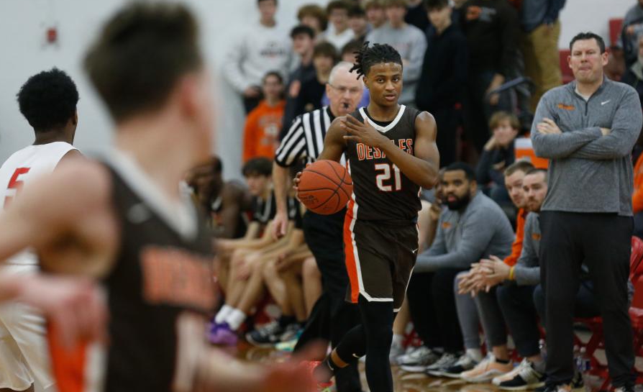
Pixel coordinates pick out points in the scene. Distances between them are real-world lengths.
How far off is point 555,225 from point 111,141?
27.4 ft

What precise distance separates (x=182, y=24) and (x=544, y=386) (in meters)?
9.22

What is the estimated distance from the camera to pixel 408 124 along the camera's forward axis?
10.9 metres

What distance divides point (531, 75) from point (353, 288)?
10.2 metres

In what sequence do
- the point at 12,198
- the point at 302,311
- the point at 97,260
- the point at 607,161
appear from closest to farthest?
the point at 97,260 < the point at 12,198 < the point at 607,161 < the point at 302,311

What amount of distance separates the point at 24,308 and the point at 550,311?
514 centimetres

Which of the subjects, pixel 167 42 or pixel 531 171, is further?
pixel 531 171

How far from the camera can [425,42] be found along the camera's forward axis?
20.3 meters

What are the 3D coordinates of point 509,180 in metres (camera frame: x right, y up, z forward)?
(1.40, 0.12, 14.82)

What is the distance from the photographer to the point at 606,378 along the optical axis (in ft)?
45.4

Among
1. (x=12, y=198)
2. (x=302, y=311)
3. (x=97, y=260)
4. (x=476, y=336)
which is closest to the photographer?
(x=97, y=260)

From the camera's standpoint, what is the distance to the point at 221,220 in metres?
20.7

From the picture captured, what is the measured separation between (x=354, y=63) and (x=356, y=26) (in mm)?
9864

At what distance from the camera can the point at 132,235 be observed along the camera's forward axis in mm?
4315

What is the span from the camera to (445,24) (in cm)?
1963

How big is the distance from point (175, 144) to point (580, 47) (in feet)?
27.4

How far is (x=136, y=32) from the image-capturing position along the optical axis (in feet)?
14.5

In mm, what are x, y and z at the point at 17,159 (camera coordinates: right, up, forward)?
(-1310, 158, 8599)

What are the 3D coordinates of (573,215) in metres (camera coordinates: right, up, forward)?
(1.58, -0.12, 12.53)

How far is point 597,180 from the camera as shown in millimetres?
12403

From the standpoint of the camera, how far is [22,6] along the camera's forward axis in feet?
86.8

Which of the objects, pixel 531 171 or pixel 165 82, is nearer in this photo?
pixel 165 82

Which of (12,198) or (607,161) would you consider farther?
(607,161)
